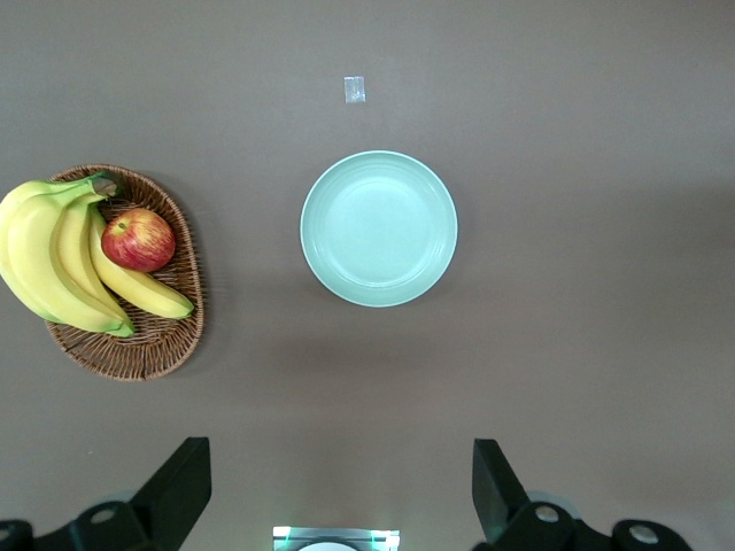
gripper advance to level with the mint-green plate at (379, 227) = 42.5 cm.
end effector line-up move for the mint-green plate at (379, 227) = Right by 2.1 cm / up by 9.4 cm.
